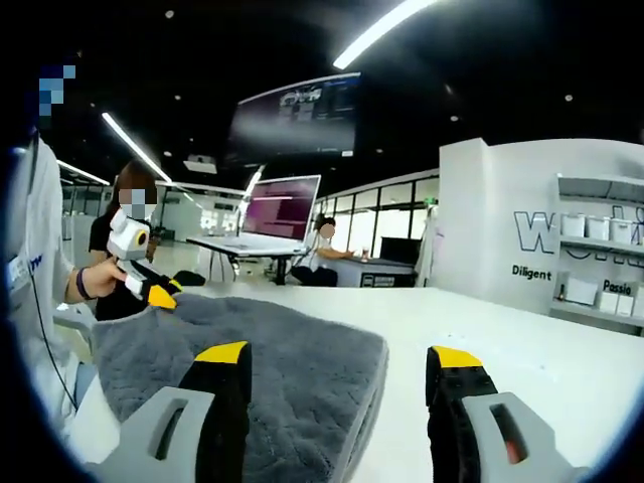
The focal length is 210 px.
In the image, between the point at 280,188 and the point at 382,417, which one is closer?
the point at 382,417

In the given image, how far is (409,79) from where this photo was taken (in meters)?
1.609

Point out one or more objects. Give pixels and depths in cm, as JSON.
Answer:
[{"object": "towel", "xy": [282, 362], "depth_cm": 23.0}]

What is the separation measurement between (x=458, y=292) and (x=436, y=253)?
0.590m

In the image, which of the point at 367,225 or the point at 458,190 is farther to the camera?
the point at 367,225

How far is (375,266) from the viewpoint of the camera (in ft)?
8.078

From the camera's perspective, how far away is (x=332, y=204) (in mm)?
6196

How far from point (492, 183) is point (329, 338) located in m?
2.868

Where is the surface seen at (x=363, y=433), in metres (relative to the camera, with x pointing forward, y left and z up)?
(0.133, -0.026, -0.158)

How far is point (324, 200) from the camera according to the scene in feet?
20.391

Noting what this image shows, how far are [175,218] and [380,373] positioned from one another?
5.587m

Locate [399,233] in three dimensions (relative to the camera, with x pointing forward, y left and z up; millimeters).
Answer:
(4171, -1329, 350)

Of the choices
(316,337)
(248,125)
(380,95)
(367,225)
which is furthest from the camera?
(367,225)

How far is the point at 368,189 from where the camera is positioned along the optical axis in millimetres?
5068

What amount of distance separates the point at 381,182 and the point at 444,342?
4.705 meters

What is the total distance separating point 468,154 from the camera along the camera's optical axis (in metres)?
2.208

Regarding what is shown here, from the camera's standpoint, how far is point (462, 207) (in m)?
2.331

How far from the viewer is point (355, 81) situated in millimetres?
559
